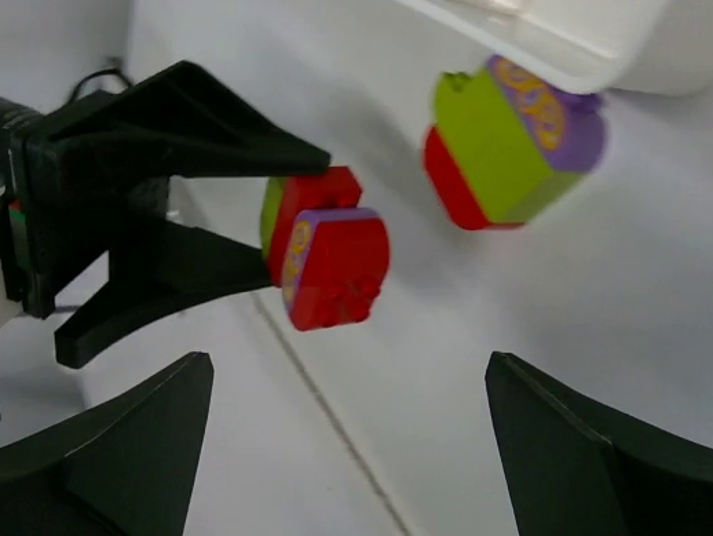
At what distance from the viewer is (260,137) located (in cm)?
24.6

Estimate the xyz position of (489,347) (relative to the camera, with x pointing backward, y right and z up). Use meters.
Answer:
(-0.295, 0.073, -0.044)

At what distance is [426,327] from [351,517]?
0.552ft

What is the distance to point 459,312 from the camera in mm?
311

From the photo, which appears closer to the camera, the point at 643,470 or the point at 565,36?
the point at 643,470

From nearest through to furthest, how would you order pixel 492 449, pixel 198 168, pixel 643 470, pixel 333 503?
pixel 643 470, pixel 198 168, pixel 492 449, pixel 333 503

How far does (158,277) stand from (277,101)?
23.3 cm

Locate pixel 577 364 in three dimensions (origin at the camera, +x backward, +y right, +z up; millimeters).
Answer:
(-255, 105, -46)

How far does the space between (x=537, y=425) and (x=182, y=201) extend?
21.83 inches

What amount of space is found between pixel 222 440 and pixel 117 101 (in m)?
0.434

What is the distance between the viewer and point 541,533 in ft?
0.352

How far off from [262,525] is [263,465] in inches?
2.49

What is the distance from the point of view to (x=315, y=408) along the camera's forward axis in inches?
16.63

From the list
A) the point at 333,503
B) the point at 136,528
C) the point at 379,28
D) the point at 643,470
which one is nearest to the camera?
the point at 643,470

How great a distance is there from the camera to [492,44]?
0.177 m

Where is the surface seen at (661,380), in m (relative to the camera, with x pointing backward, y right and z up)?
(-0.226, 0.129, -0.048)

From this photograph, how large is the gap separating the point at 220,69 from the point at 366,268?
37.0cm

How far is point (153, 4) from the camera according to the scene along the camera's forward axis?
25.65 inches

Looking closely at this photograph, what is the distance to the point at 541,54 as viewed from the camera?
17.5cm

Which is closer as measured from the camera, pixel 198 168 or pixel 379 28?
pixel 198 168

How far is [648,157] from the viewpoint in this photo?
22.6 cm

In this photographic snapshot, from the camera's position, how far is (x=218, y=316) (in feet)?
1.816
